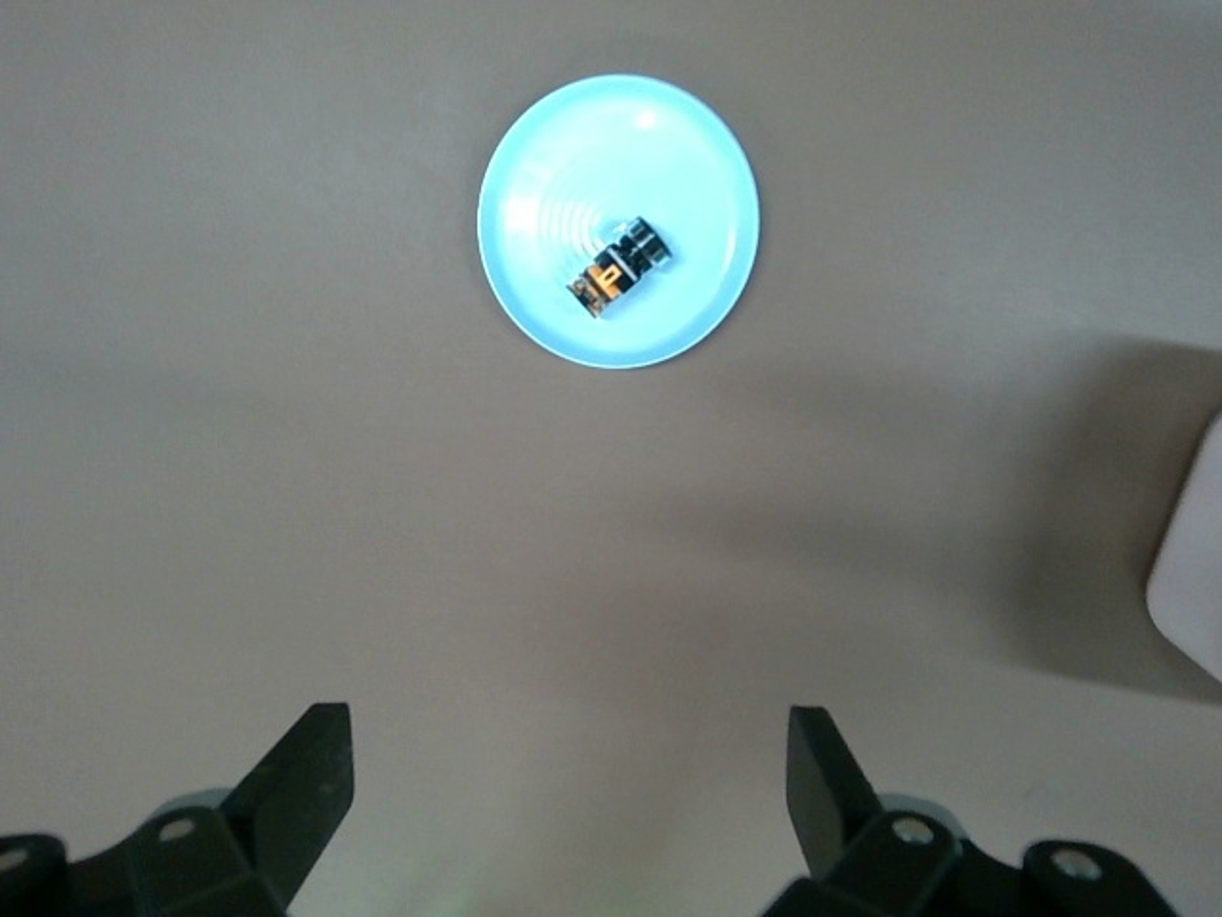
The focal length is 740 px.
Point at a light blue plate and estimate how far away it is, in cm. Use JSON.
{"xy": [608, 151], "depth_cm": 48.9}
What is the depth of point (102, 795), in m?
0.638
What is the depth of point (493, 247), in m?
0.501
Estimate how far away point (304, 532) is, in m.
0.569
